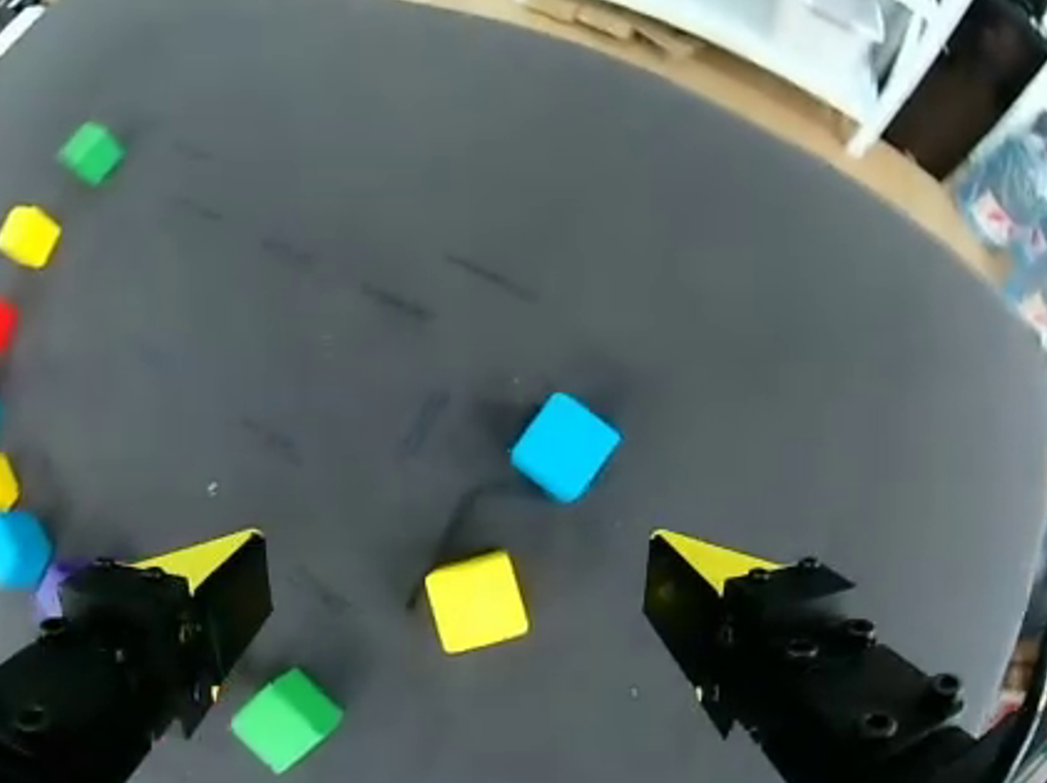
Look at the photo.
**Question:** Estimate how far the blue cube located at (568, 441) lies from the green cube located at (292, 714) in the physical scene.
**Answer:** 15 cm

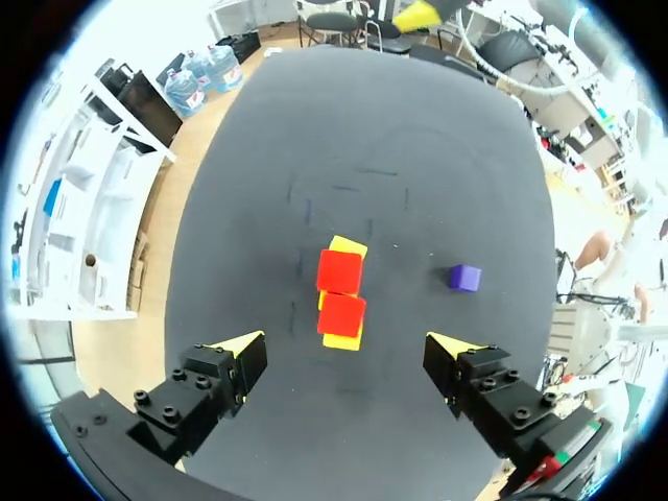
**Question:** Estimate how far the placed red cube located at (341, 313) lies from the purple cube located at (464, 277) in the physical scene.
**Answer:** 18 cm

